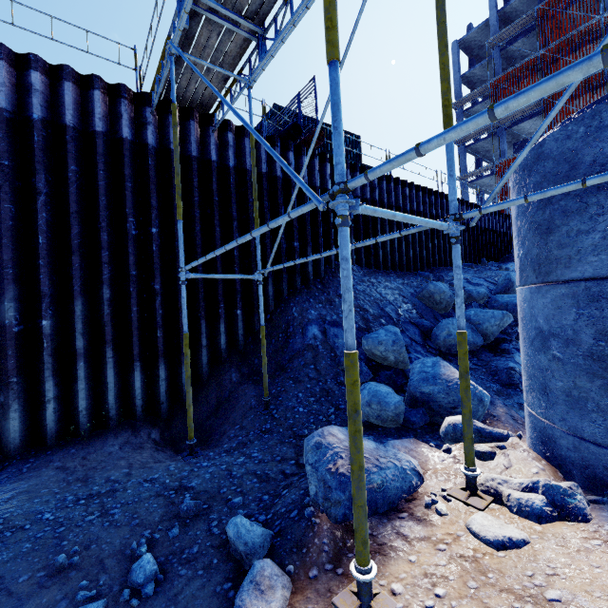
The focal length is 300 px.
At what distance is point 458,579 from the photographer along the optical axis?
2.06 m

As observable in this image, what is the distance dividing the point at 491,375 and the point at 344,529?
592 cm

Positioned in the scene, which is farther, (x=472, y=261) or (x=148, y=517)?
(x=472, y=261)

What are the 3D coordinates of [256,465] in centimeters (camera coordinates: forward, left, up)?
(451, 71, -240)

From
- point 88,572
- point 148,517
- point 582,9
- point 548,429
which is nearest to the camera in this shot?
point 88,572

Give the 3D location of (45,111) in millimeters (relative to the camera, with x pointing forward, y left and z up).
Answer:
(6039, 5143, 3822)

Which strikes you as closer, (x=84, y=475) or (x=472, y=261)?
(x=84, y=475)

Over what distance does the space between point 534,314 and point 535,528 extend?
210cm

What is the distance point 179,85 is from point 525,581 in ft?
31.0

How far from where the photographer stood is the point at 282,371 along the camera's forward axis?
24.4 feet

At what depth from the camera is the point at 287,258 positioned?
30.8ft

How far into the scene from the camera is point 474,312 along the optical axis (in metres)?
8.83

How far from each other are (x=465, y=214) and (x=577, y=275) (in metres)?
1.20

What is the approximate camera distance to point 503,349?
26.9 feet

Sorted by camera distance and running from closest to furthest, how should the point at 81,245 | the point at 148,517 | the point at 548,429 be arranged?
the point at 548,429
the point at 148,517
the point at 81,245

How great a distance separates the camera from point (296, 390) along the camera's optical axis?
6488mm

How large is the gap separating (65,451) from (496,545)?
6.80 metres

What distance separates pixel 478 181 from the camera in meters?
33.4

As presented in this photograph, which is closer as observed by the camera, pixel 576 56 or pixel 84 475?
pixel 84 475

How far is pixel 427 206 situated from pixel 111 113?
480 inches

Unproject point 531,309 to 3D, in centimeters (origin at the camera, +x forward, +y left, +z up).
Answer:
(348, -260, -6)

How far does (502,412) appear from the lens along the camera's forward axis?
5148 millimetres

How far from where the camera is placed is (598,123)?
8.64 ft
